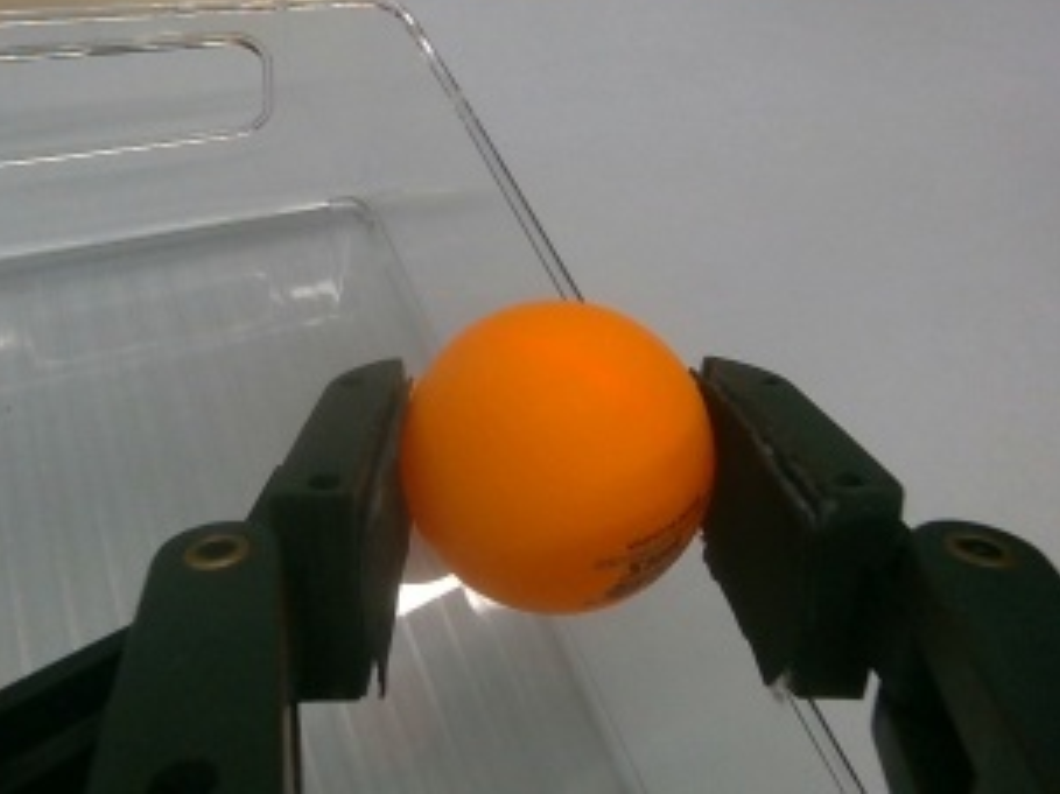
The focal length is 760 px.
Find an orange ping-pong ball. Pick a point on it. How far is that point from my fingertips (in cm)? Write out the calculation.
Where the fingertips would meet: pixel (544, 424), depth ≈ 11.4 cm
Orange ping-pong ball: pixel (557, 452), depth ≈ 7.8 cm
Ahead = object depth − fingertip depth = 7.8 − 11.4 = -3.6 cm
Right of the fingertips ≈ -0.2 cm
Down from the fingertips ≈ 0.1 cm
Total distance = √(ahead² + right² + down²) = √((-3.6)² + (-0.2)² + 0.1²) = 3.6 cm
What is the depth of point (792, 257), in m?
0.300
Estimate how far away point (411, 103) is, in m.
0.297
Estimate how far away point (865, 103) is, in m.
0.368
